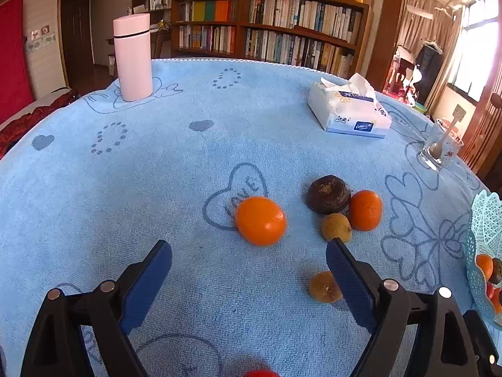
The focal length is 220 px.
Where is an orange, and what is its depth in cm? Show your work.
Position in the image: (261, 223)
Edges: (241, 202), (279, 240)
Size in the image = √((279 - 241)² + (240 - 202)²) = 54 px
Actual size ≈ 4.2 cm
Distance = focal length · actual size / size in the image = 220 · 4.2 / 54 = 17.1 cm
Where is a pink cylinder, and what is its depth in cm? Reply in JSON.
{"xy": [131, 29], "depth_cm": 23.6}
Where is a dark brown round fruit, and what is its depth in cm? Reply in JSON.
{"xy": [329, 192], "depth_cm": 19.1}
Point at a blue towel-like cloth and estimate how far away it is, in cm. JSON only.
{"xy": [110, 176], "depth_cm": 19.6}
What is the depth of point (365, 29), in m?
0.790
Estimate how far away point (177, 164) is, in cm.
22.1
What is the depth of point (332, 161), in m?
0.248
